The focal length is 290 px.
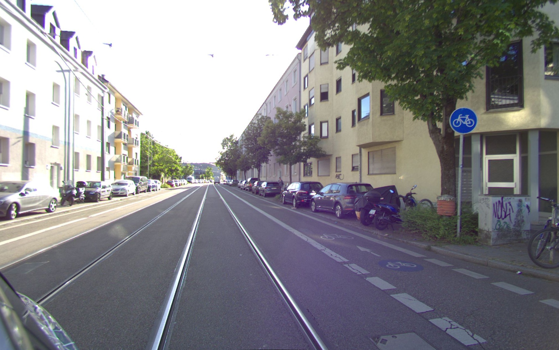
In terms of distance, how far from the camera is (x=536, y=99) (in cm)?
874

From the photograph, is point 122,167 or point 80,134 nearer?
point 80,134

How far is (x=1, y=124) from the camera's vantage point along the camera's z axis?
51.8ft

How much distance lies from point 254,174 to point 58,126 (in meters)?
38.6

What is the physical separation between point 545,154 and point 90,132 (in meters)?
32.3

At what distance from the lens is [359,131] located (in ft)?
50.4

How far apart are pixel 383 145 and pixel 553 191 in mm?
6762

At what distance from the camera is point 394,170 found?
46.5 feet

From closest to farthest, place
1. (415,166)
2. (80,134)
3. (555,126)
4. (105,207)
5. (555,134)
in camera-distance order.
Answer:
(555,126) < (555,134) < (415,166) < (105,207) < (80,134)

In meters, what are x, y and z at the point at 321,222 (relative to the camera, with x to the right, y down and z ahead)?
(1.73, 1.78, 10.87)

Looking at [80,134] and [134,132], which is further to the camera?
[134,132]

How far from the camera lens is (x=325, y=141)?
70.4 ft

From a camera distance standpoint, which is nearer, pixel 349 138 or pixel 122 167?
pixel 349 138

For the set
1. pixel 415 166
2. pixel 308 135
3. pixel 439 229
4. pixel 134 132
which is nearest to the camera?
pixel 439 229

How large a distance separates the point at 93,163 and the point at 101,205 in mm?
11201

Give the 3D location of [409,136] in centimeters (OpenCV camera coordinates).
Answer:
(601, -165, 1302)

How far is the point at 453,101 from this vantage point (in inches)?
284

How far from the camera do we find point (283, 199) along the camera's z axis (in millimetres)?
19117

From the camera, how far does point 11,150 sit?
1661cm

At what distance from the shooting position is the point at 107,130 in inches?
1283

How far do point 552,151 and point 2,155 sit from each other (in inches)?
994

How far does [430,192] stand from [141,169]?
173ft

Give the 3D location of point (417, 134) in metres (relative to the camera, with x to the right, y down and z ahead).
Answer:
(6.13, -1.65, 12.53)
